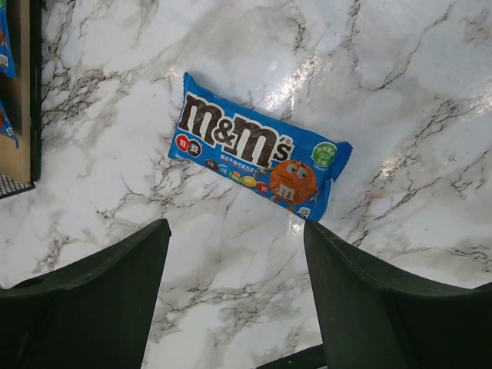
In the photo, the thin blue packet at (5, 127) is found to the left of the gripper.
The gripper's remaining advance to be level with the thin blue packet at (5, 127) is 12.8 centimetres.
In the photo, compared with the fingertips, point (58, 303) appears lower.
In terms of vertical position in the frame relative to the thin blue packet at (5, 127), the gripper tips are further down.
